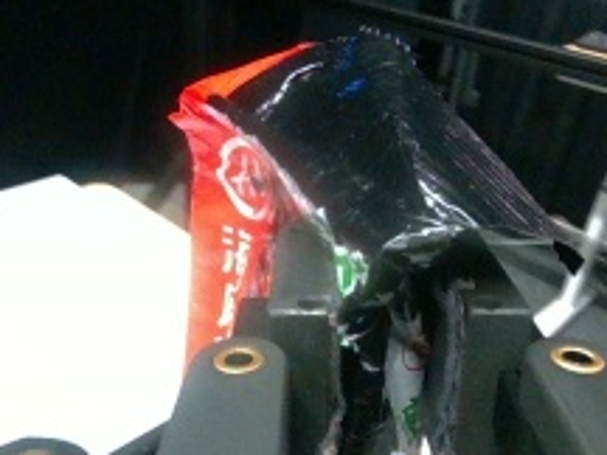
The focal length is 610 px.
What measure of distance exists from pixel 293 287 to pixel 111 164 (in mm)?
1681

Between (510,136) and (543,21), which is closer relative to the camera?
(543,21)

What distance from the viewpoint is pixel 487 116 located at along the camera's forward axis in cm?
225.0

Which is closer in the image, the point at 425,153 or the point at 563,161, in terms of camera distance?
the point at 425,153

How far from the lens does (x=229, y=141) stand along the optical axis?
0.133m

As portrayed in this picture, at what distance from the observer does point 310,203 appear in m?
0.095

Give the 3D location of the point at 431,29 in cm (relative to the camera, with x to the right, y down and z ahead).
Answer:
(24.0, -37.1, 114.6)

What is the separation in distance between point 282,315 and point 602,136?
218.2 cm

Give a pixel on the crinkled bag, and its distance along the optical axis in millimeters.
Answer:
(349, 155), 103 millimeters

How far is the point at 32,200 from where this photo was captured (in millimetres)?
730

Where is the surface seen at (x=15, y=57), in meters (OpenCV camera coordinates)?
(-0.630, -0.372, 1.346)

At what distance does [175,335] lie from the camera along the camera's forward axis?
1.792 feet

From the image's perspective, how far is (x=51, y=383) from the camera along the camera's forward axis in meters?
0.481

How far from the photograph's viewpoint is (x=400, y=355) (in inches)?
3.51

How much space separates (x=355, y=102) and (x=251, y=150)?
0.073ft

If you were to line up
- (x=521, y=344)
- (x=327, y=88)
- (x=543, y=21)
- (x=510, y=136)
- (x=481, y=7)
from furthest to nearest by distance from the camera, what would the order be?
(x=510, y=136) > (x=543, y=21) > (x=481, y=7) > (x=327, y=88) > (x=521, y=344)

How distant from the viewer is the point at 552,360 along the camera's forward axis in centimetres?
7.2

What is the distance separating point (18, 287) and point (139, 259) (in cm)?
11.9
